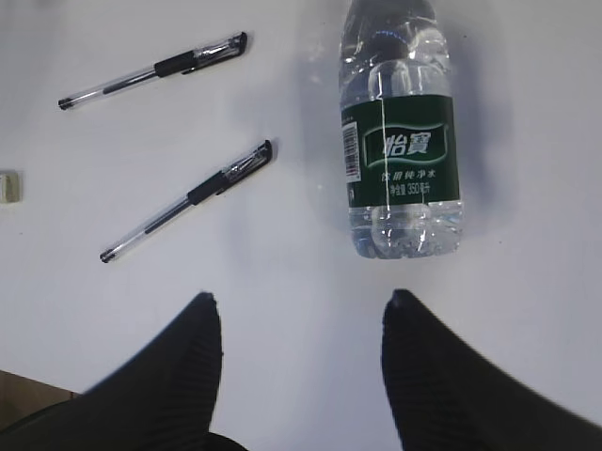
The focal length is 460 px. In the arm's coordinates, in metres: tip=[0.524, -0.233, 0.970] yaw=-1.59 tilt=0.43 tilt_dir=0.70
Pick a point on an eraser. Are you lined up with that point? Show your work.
Eraser: pixel (9, 178)
Going straight down, the gripper lands at: (362, 233)
Error right in the picture ≈ -0.278 m
Error up in the picture ≈ 0.024 m
Picture right, in the arm's axes = (cos(yaw), sin(yaw)) = (cos(-1.59), sin(-1.59)) = (-0.019, -1.000)
Picture up, in the arm's axes = (-sin(yaw), cos(yaw)) = (1.000, -0.019)
Move = error right × picture right + error up × picture up = -0.278 × (-0.019, -1.000) + 0.024 × (1.000, -0.019) = (0.029, 0.278) m
Goal = tip + move = (0.524, -0.233) + (0.029, 0.278) = (0.553, 0.045) m
Distance to move = √(0.029² + 0.278²) = 0.280 m
Lined up (within 0.02 m)? 0.280 ≥ 0.02, so no
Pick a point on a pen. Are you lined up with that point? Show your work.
Pen: pixel (247, 164)
Going straight down, the gripper lands at: (362, 233)
Error right in the picture ≈ -0.083 m
Error up in the picture ≈ 0.035 m
Picture right, in the arm's axes = (cos(yaw), sin(yaw)) = (cos(-1.59), sin(-1.59)) = (-0.019, -1.000)
Picture up, in the arm's axes = (-sin(yaw), cos(yaw)) = (1.000, -0.019)
Move = error right × picture right + error up × picture up = -0.083 × (-0.019, -1.000) + 0.035 × (1.000, -0.019) = (0.037, 0.082) m
Goal = tip + move = (0.524, -0.233) + (0.037, 0.082) = (0.561, -0.151) m
Distance to move = √(0.037² + 0.082²) = 0.090 m
Lined up (within 0.02 m)? 0.090 ≥ 0.02, so no
